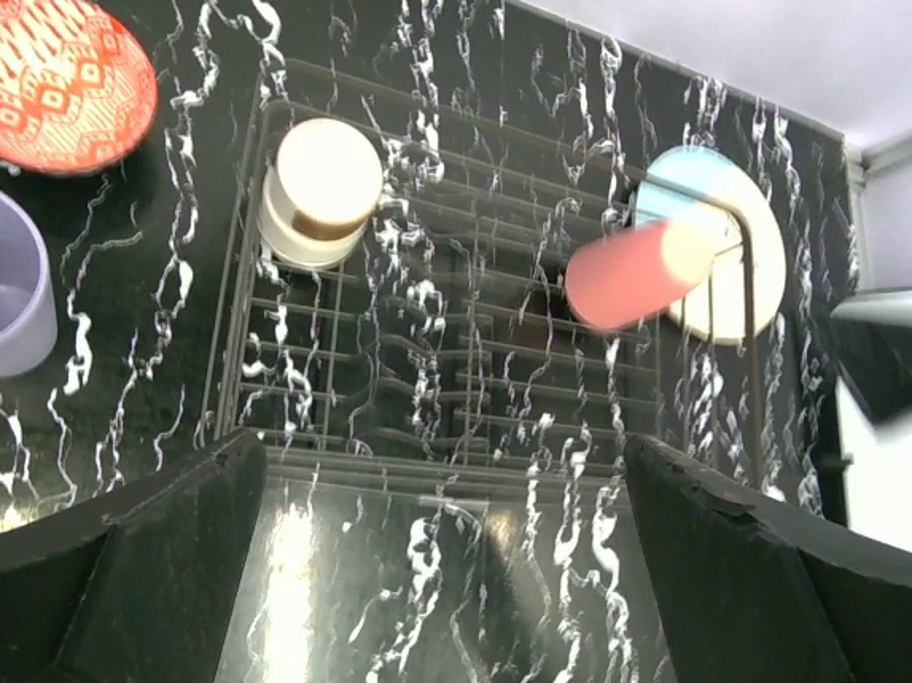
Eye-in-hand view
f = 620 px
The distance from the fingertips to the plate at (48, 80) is 0.43 meters.
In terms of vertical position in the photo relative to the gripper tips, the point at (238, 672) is further down.
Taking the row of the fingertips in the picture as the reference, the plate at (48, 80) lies above it.
